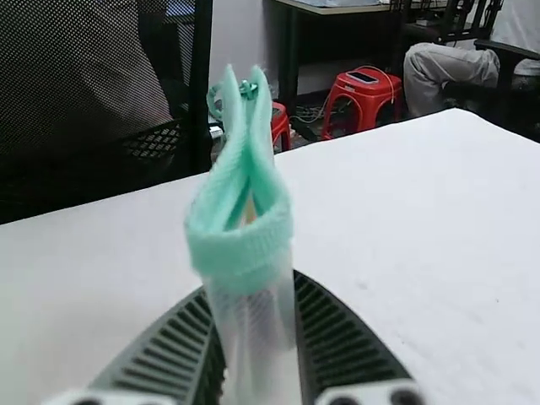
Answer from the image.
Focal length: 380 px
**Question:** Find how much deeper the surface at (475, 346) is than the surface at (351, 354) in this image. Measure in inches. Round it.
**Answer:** 7 inches

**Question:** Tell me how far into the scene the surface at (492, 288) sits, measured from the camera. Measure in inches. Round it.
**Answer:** 12 inches

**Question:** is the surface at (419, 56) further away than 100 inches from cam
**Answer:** no

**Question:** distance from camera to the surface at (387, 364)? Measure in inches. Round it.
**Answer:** 4 inches

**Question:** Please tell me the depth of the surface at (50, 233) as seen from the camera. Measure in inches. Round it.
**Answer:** 14 inches

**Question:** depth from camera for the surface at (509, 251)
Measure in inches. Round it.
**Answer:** 13 inches

